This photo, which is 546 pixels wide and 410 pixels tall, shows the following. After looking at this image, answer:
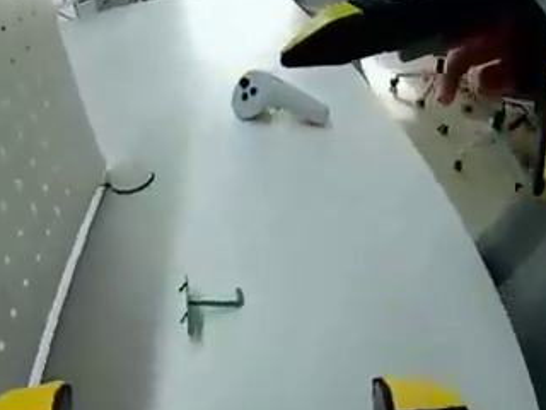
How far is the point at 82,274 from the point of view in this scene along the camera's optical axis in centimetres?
27.4

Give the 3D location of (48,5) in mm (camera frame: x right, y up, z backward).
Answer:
(-191, 182, -240)

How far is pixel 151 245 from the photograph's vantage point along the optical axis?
11.78 inches

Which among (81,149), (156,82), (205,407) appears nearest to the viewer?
(205,407)

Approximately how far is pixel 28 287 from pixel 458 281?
326mm

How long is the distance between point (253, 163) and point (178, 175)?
81 millimetres

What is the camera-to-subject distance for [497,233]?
26.6 centimetres

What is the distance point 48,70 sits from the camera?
250 millimetres

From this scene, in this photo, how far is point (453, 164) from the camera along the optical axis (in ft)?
5.360

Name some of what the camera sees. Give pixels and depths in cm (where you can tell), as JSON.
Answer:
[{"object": "thin cable", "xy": [115, 190]}, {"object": "white table", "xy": [318, 313], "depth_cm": 24.6}, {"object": "small dark green hook", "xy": [193, 304], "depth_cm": 24.4}, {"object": "white controller", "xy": [275, 96], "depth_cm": 43.1}]

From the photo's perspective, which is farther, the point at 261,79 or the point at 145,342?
the point at 261,79

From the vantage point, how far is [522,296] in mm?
238

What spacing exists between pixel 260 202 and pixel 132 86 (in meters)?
0.401

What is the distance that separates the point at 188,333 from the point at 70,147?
0.659 feet

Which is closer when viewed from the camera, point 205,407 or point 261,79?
point 205,407

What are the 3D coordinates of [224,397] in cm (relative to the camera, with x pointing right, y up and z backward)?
(-2.7, -11.9, -20.1)

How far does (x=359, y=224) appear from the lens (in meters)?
0.309

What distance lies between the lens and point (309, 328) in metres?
0.237
